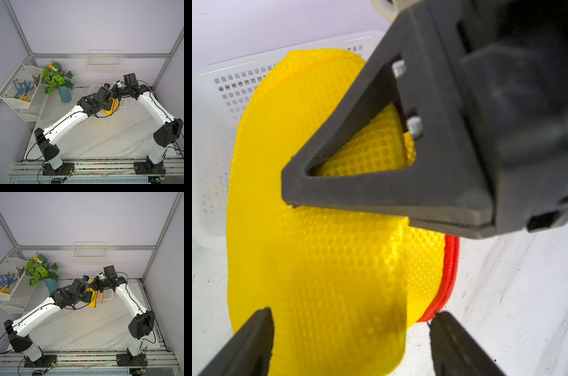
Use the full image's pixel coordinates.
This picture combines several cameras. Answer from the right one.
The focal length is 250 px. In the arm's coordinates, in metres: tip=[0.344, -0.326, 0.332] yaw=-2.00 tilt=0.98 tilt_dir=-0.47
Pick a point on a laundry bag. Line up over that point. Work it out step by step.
Laundry bag: at (332, 264)
Spot straight below the gripper: (355, 325)
Gap right in the image ≈ -0.010 m
Gap up in the image ≈ 0.021 m
Image right, in the arm's axes = (cos(yaw), sin(yaw)) = (cos(-2.00), sin(-2.00)) = (-0.416, -0.909)
Image up, in the arm's axes = (-sin(yaw), cos(yaw)) = (0.909, -0.416)
Move = gap right · image right + gap up · image up = -0.010 · (-0.416, -0.909) + 0.021 · (0.909, -0.416) = (0.023, 0.000) m
Goal = tip + move = (0.344, -0.326) + (0.023, 0.000) = (0.367, -0.326) m
Length of the move = √(0.023² + 0.000²) = 0.023 m
Lined up before moving (within 0.02 m)? 0.023 ≥ 0.02, so no
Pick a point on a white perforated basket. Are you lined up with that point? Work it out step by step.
White perforated basket: at (196, 115)
Spot straight below the gripper: (355, 325)
Gap right in the image ≈ -0.227 m
Gap up in the image ≈ 0.263 m
Image right, in the arm's axes = (cos(yaw), sin(yaw)) = (cos(-2.00), sin(-2.00)) = (-0.416, -0.909)
Image up, in the arm's axes = (-sin(yaw), cos(yaw)) = (0.909, -0.416)
Move = gap right · image right + gap up · image up = -0.227 · (-0.416, -0.909) + 0.263 · (0.909, -0.416) = (0.333, 0.097) m
Goal = tip + move = (0.344, -0.326) + (0.333, 0.097) = (0.677, -0.229) m
Length of the move = √(0.333² + 0.097²) = 0.347 m
Lined up (within 0.02 m)? 0.347 ≥ 0.02, so no
